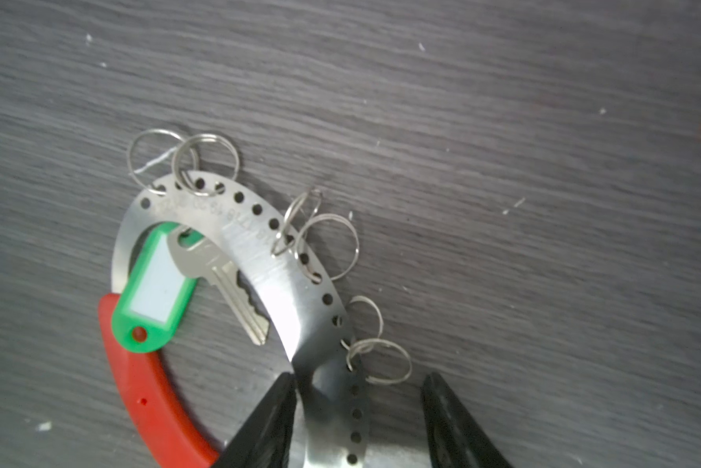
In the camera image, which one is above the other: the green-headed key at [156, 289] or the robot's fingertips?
The green-headed key at [156, 289] appears above the robot's fingertips in the camera image.
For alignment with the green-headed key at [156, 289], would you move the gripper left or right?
Confirmed: left.
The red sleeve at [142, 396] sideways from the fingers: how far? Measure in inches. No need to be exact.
Approximately 3 in left.
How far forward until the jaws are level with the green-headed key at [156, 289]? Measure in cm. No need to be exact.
I'd say 2 cm.
